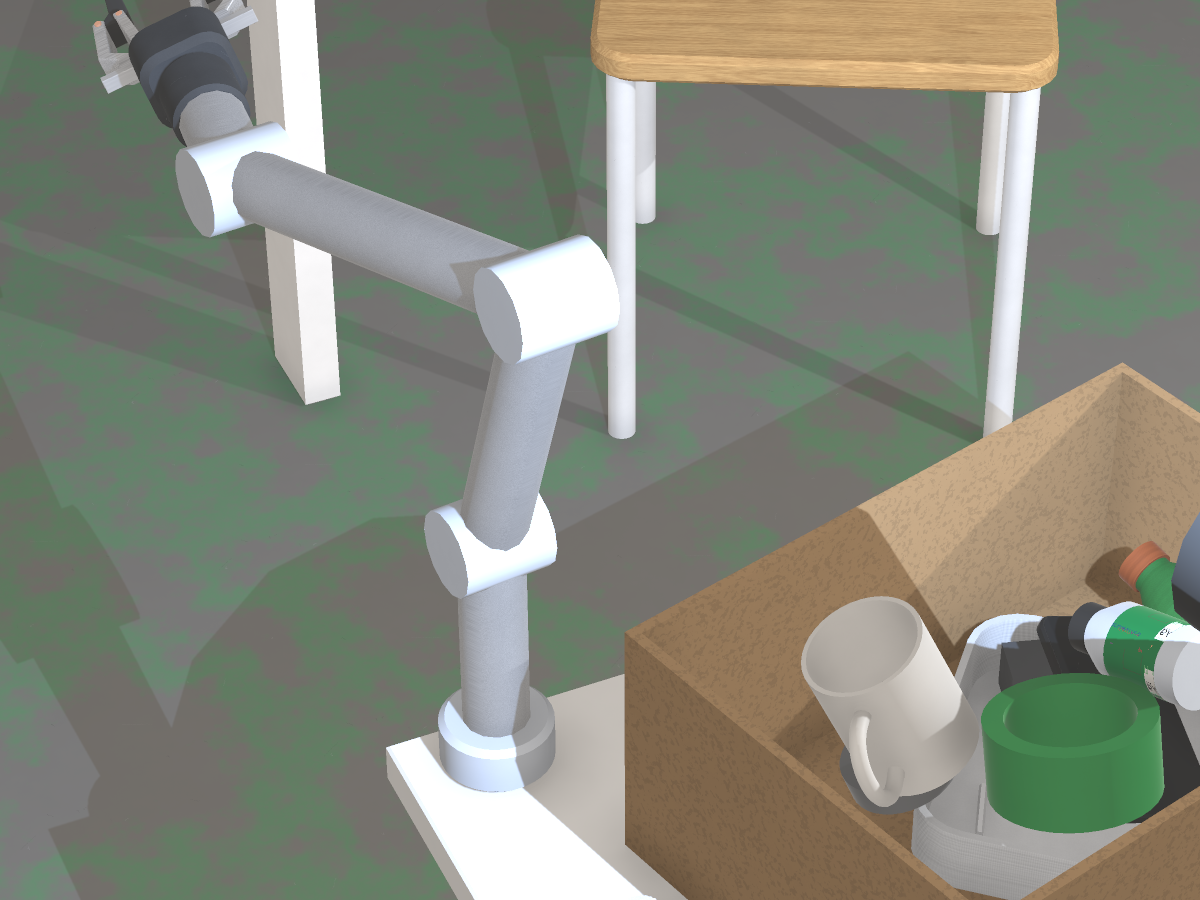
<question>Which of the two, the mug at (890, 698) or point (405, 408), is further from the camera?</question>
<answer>Point (405, 408), by depth.</answer>
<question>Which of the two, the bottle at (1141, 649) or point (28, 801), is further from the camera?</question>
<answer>Point (28, 801), by depth.</answer>
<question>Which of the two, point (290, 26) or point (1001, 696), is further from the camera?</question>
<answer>Point (290, 26), by depth.</answer>
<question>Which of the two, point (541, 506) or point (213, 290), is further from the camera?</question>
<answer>Point (213, 290), by depth.</answer>
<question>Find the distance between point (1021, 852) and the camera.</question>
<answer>Around 204 centimetres.</answer>
